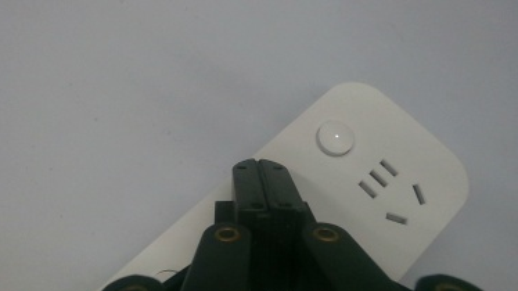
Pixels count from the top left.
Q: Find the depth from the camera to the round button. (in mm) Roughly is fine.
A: 117 millimetres
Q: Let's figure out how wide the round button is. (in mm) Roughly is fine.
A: 14 millimetres
